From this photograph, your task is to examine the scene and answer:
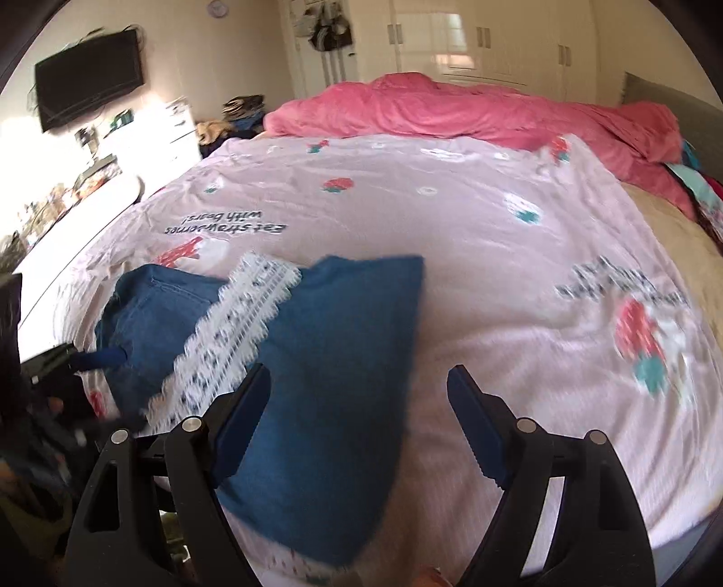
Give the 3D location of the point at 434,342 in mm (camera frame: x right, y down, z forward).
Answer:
(57, 35, 202)

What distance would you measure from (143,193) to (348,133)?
3.769 feet

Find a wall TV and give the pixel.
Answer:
(91,95)

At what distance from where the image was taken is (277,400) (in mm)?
172

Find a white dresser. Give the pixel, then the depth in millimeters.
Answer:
(149, 145), 1011 millimeters

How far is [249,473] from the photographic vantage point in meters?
0.140

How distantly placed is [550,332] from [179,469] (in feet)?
0.822

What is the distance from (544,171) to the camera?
16.66 inches

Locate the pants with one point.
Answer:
(344, 361)

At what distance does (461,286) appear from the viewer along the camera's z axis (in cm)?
25.2

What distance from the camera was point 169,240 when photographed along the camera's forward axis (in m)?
0.392

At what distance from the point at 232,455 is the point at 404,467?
10.9 centimetres

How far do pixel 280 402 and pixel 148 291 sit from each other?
0.210m

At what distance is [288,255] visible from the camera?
1.035ft

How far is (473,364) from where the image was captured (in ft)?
0.605

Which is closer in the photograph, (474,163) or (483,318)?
(483,318)

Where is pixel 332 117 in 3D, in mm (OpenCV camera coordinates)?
(-83, -550, 719)

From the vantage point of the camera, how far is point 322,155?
563 mm

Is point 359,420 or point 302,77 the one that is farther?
point 302,77

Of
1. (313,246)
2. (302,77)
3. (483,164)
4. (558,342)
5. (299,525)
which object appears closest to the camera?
(299,525)
